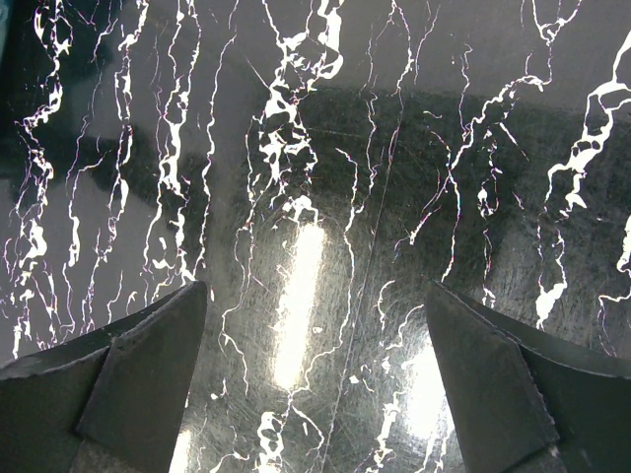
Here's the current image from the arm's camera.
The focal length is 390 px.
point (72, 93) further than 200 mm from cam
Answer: yes
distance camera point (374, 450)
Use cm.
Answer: 31.2 cm
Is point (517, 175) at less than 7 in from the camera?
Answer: no
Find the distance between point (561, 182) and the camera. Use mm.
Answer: 255 mm
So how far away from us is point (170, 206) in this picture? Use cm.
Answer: 35.3 cm
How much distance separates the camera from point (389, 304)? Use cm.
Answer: 29.7 cm
